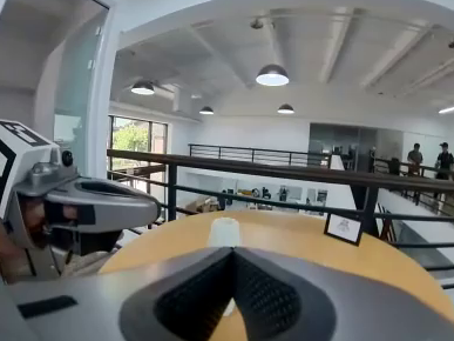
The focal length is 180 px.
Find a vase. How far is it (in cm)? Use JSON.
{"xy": [224, 231], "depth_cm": 26.2}
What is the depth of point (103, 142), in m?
1.193
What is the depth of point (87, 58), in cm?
103.8
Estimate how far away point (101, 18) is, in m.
0.996
